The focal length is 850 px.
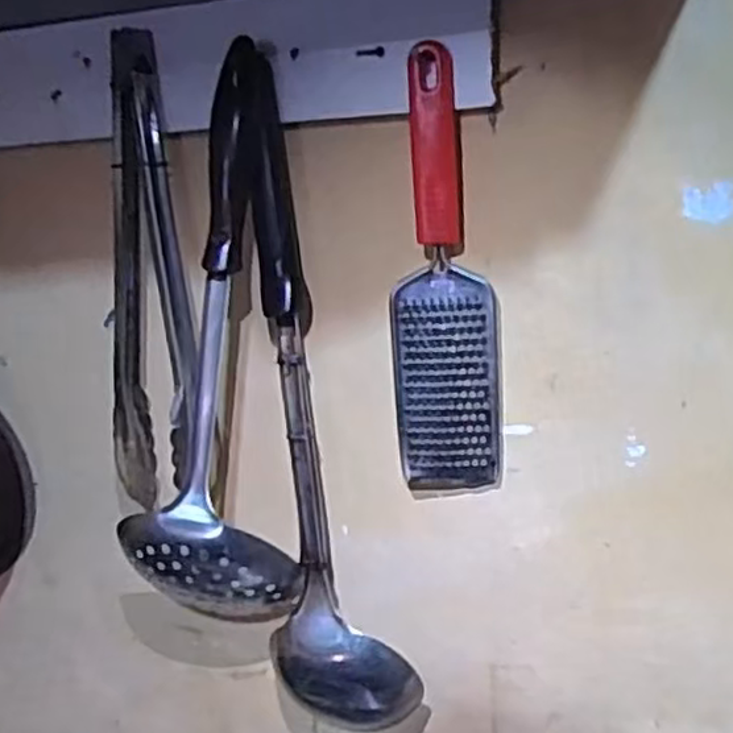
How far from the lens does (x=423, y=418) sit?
1.521ft

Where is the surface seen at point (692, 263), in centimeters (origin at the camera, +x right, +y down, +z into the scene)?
(15.8, -5.0, 41.1)

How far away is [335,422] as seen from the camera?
0.50 meters

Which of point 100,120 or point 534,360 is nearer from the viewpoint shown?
point 534,360

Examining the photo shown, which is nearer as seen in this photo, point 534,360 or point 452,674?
point 534,360

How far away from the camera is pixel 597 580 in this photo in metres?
0.46

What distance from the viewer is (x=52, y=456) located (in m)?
0.60

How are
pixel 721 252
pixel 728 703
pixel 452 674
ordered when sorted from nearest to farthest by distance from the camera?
pixel 721 252
pixel 728 703
pixel 452 674

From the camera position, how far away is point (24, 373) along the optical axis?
1.961ft

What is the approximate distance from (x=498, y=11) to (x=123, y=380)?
0.31 metres

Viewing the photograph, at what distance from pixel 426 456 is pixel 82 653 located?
307 mm

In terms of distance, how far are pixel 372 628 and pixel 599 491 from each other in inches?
6.27

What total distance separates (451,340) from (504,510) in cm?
10.0

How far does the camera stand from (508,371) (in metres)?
0.46

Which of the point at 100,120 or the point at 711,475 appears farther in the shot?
the point at 100,120

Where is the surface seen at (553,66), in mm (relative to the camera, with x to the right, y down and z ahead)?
(94, -151, 420)

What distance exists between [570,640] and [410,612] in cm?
9.1

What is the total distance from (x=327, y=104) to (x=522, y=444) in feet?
0.70

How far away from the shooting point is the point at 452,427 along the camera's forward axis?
0.46 metres

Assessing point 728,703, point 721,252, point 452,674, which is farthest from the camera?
point 452,674

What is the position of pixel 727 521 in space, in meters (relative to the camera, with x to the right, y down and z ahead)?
(0.181, 0.077, 0.430)

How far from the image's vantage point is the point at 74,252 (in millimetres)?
586

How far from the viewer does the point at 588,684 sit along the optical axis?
47.6 cm
